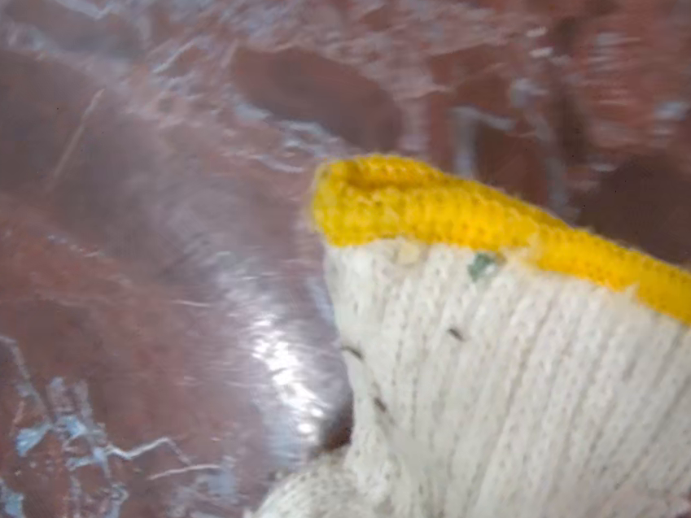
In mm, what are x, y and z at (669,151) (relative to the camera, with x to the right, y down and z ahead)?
(72, -23, 110)

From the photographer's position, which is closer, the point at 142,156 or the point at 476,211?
the point at 476,211

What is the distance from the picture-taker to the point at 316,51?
12.9 centimetres

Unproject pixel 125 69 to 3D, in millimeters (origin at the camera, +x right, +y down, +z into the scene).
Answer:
(-45, -38, 140)

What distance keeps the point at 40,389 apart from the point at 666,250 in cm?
14.9

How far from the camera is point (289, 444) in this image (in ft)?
0.445

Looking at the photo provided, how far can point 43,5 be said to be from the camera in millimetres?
144

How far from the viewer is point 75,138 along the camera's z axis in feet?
0.474

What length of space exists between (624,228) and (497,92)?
0.040 metres

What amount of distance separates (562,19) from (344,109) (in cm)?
5.1

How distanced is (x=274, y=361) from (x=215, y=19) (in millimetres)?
71

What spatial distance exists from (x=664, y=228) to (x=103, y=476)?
0.144 meters

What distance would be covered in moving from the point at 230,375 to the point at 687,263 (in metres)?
0.109

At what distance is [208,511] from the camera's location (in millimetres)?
143

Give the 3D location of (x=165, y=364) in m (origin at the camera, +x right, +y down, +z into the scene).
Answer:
(-0.039, 0.024, 0.142)

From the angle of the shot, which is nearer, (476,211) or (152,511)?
(476,211)

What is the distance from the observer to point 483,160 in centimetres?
12.1

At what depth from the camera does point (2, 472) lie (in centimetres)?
15.6

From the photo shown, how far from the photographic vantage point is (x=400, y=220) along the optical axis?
0.082 m

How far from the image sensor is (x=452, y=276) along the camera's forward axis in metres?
0.079
